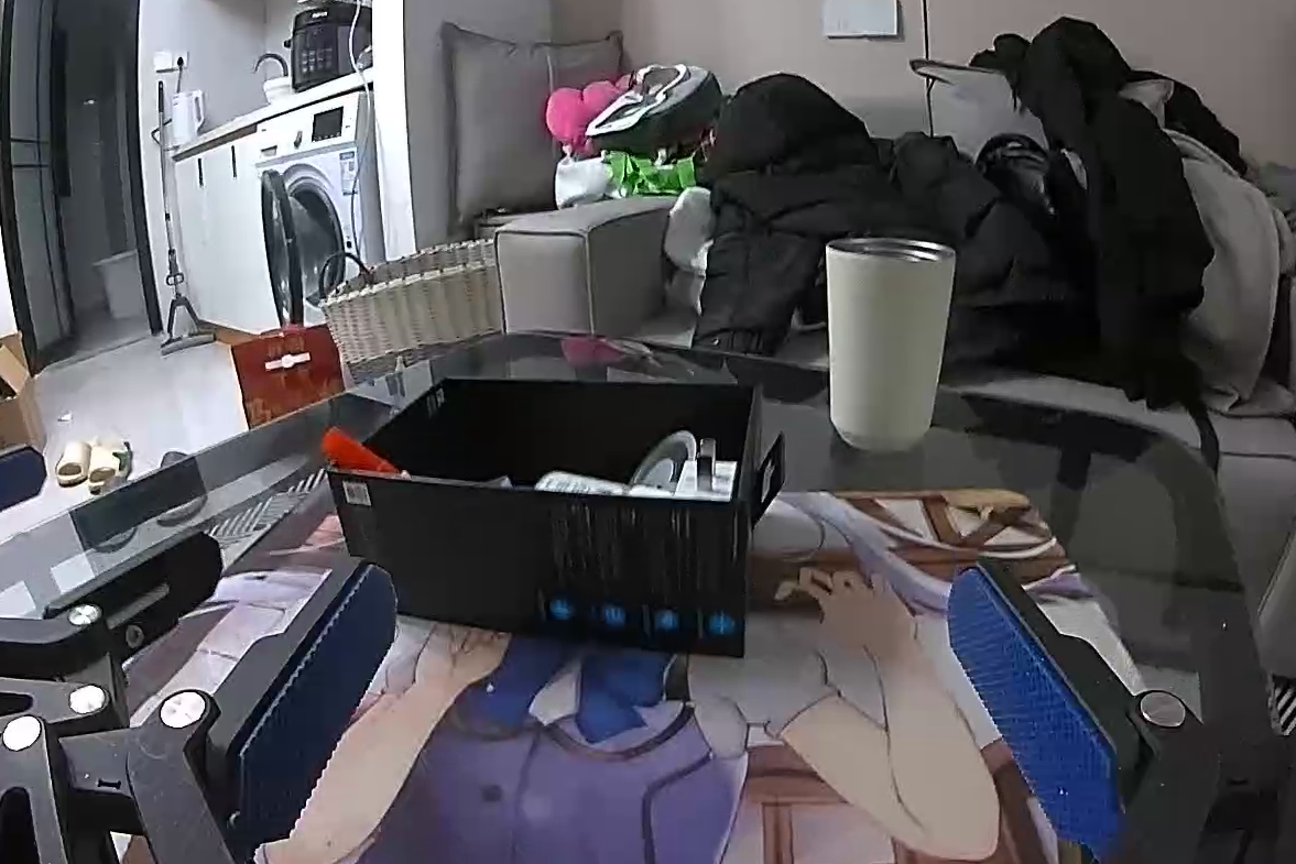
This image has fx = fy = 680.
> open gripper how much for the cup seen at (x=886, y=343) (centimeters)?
About 8 cm
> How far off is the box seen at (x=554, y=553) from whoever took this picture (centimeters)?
About 25 cm
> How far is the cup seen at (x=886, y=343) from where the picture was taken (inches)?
About 16 in
